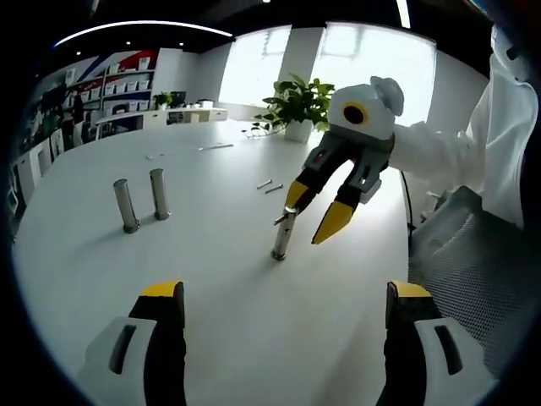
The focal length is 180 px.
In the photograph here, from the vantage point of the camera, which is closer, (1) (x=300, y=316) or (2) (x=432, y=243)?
(1) (x=300, y=316)

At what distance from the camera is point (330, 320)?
0.138 m

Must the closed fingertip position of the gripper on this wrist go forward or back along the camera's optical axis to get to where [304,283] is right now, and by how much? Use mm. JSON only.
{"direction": "forward", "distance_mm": 57}

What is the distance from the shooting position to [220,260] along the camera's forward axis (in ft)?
0.572

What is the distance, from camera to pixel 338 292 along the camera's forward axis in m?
0.169

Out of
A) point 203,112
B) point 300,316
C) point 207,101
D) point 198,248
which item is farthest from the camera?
point 207,101

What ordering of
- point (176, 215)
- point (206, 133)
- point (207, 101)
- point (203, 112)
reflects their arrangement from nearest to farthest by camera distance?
point (176, 215), point (206, 133), point (203, 112), point (207, 101)

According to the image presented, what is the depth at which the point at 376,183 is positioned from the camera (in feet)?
0.557

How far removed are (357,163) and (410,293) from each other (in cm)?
14.6

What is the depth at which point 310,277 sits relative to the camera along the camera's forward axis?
0.598ft

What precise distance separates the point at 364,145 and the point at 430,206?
243.4 cm

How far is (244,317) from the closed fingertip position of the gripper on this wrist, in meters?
0.051

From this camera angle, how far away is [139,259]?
0.140 metres

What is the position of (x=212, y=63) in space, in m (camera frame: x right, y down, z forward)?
(-1.836, -3.796, 3.339)

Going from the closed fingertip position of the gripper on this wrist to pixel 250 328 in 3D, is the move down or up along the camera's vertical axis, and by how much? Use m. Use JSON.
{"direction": "down", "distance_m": 0.041}

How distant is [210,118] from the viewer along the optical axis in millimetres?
2745

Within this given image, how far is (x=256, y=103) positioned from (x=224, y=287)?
3611mm

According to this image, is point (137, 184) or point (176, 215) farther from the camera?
point (137, 184)

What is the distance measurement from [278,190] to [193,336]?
281 mm

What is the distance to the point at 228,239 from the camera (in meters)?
0.204

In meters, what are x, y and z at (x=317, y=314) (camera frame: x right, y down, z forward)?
(0.033, 0.100, 0.144)

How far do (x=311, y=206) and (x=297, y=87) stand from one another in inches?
28.92

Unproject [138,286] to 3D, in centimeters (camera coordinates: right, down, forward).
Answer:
(-13.6, 7.5, 11.6)

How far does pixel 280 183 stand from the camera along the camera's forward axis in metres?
0.376

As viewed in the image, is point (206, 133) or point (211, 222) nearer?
point (211, 222)

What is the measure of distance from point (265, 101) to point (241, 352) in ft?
3.081

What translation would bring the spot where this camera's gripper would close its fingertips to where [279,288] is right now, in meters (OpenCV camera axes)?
(-0.006, 0.021, 0.047)
